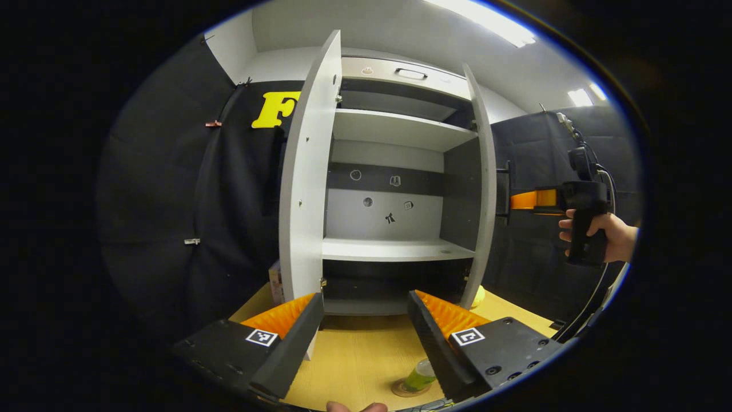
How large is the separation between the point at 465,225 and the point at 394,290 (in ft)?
1.23

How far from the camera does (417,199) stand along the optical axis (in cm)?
75.1

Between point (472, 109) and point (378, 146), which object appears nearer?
point (472, 109)

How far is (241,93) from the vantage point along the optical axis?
0.75 metres

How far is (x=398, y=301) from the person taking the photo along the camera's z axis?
20.74 inches

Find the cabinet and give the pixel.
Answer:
[394,171]

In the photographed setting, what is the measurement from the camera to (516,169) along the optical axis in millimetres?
842

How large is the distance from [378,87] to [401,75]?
98 mm

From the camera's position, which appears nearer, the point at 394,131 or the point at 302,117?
the point at 302,117

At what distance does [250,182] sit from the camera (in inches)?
32.19

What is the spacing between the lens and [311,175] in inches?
11.35

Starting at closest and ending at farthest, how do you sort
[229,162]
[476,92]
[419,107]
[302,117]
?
[302,117], [476,92], [419,107], [229,162]

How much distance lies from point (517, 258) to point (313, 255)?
4.163 feet

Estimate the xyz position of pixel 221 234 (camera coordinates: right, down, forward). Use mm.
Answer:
(-770, 157, 748)

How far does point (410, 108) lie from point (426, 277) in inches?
32.82

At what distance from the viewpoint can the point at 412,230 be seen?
75.5 centimetres

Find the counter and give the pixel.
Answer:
[354, 355]

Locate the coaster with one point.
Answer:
(407, 390)

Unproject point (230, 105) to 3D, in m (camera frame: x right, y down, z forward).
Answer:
(-0.849, -0.734, 0.725)

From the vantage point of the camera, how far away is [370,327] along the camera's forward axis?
20.27 inches
